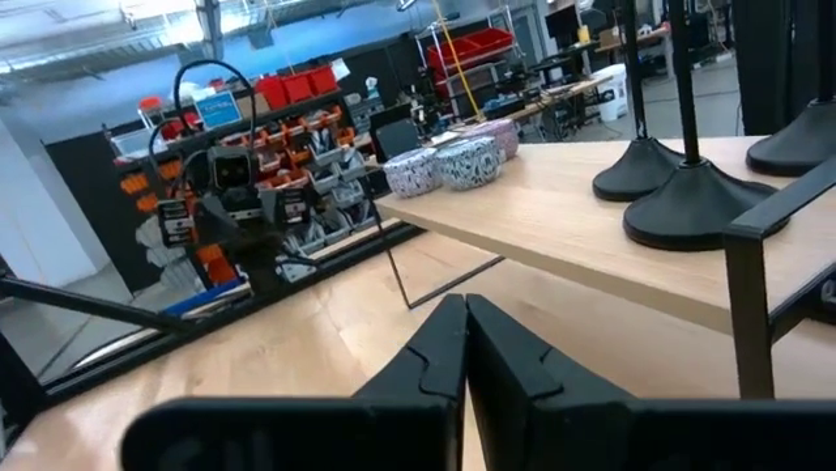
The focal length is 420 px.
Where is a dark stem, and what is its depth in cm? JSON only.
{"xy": [681, 63], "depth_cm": 17.4}
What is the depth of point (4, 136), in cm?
380.0
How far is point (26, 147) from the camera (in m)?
3.873
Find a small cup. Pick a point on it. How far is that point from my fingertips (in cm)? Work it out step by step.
Where the fingertips would meet: at (461, 309), depth: about 10.9 cm
Small cup: at (468, 157), depth: about 39.1 cm
Forward = object depth - fingertip depth = 39.1 - 10.9 = 28.2 cm
Right of the fingertips: about 3.4 cm
Down from the fingertips: about -9.2 cm
Total distance = sqrt(forward^2 + right^2 + down^2) = sqrt(28.2^2 + 3.4^2 + (-9.2)^2) = 29.9 cm
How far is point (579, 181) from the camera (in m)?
0.329
